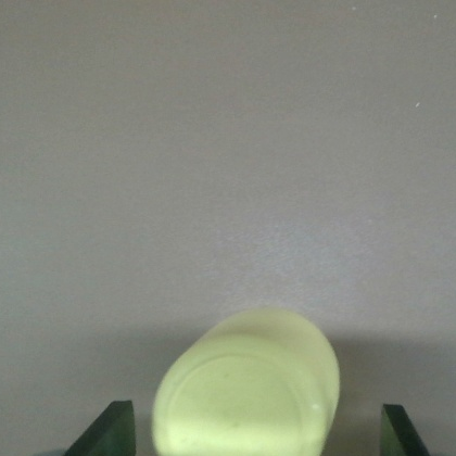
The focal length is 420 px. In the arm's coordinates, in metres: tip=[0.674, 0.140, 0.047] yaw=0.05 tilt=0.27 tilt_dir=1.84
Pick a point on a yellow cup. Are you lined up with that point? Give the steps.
Yellow cup: at (247, 401)
Going straight down, the gripper lands at: (261, 415)
Error right in the image ≈ 0.001 m
Error up in the image ≈ 0.012 m
Image right, in the arm's axes = (cos(yaw), sin(yaw)) = (cos(0.05), sin(0.05)) = (0.999, 0.050)
Image up, in the arm's axes = (-sin(yaw), cos(yaw)) = (-0.050, 0.999)
Move = error right * image right + error up * image up = 0.001 * (0.999, 0.050) + 0.012 * (-0.050, 0.999) = (0.000, 0.012) m
Goal = tip + move = (0.674, 0.140) + (0.000, 0.012) = (0.674, 0.152) m
Distance to move = sqrt(0.000^2 + 0.012^2) = 0.012 m
Lined up (within 0.02 m)? 0.012 < 0.02, so yes
